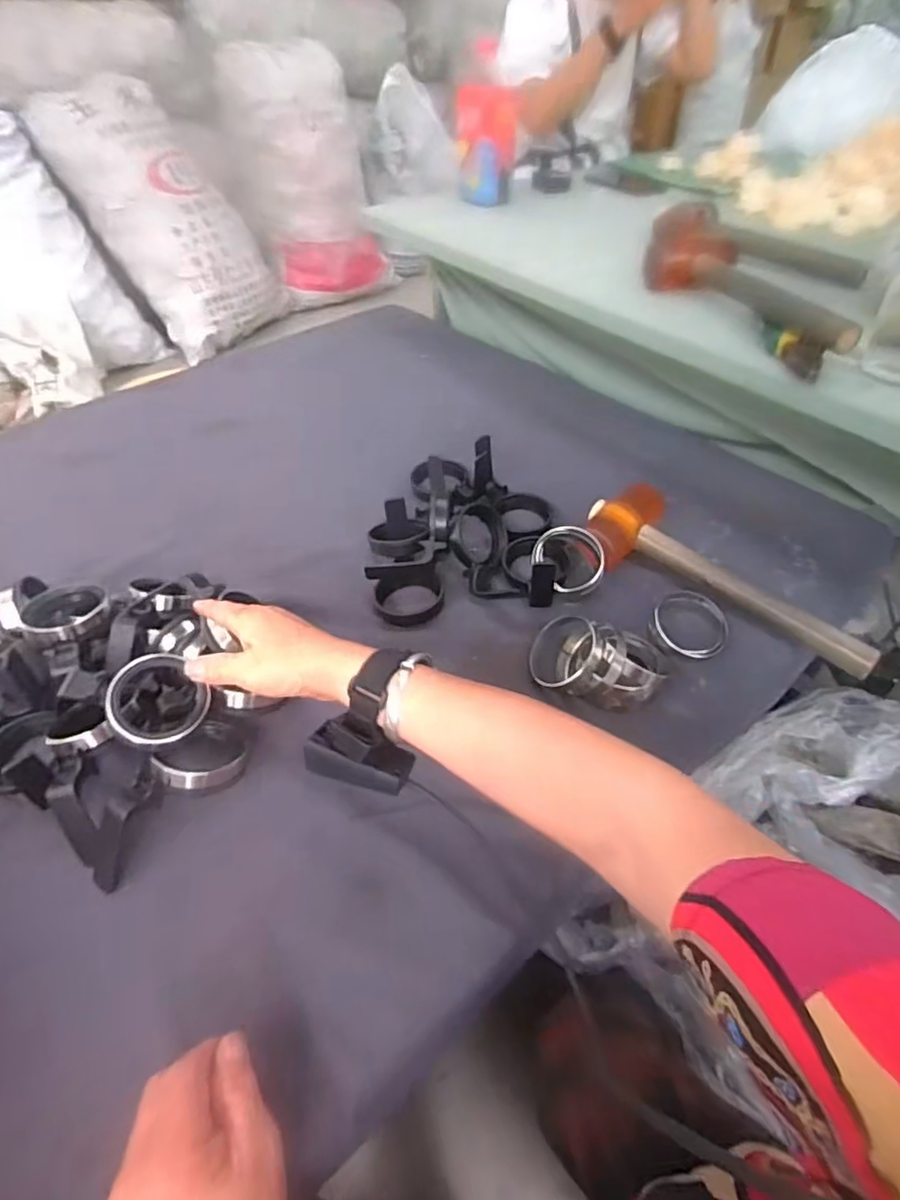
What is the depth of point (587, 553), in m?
0.597
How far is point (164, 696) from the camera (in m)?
0.460
